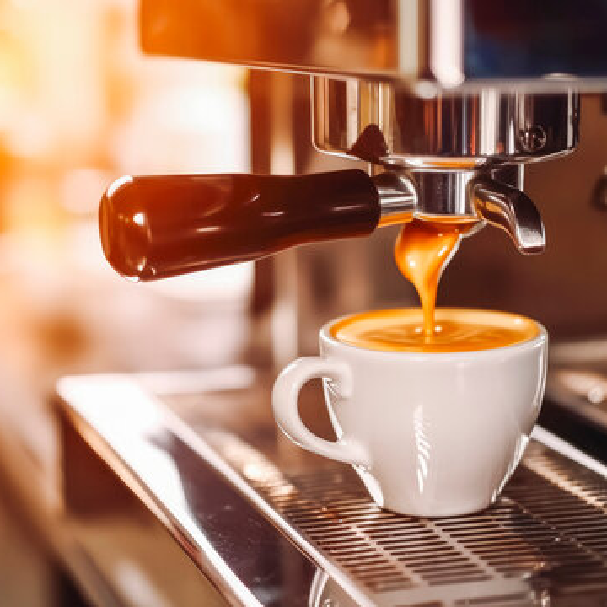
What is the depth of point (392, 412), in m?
0.608
